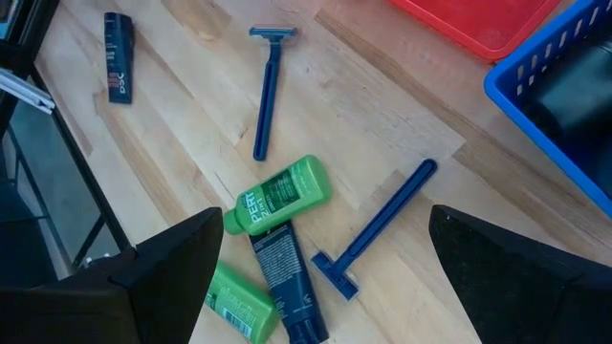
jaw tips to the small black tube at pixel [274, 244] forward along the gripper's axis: 0.123 m
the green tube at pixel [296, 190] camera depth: 0.228 m
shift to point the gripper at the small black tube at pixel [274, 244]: 0.035 m left and 0.091 m down
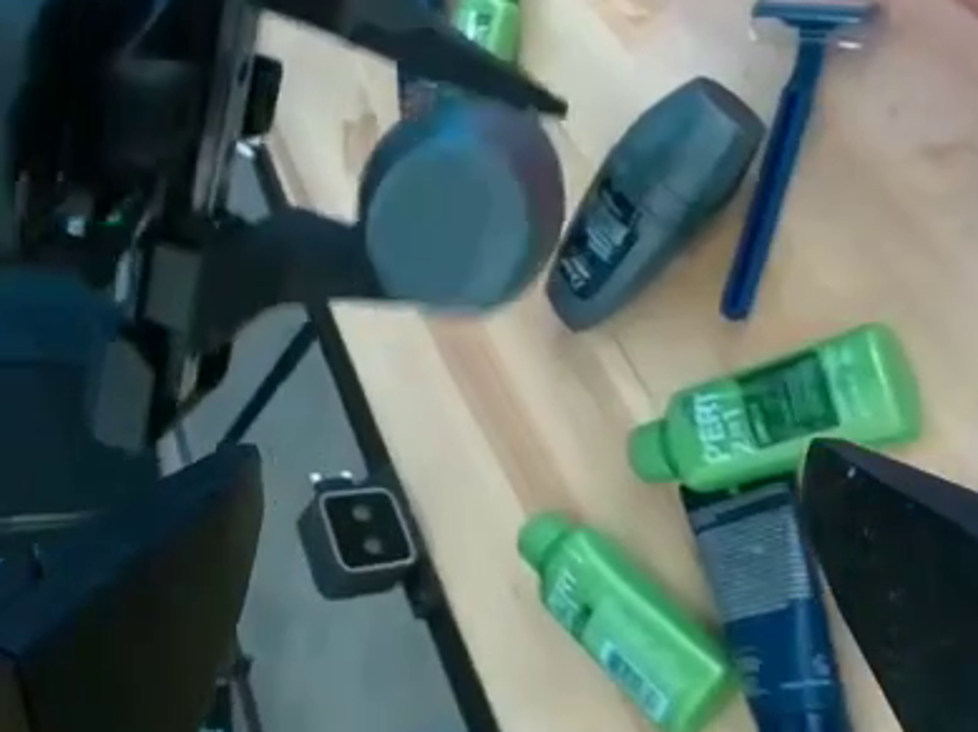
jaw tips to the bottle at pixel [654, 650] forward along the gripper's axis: 0.136 m
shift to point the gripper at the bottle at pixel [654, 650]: 0.054 m right and 0.145 m down
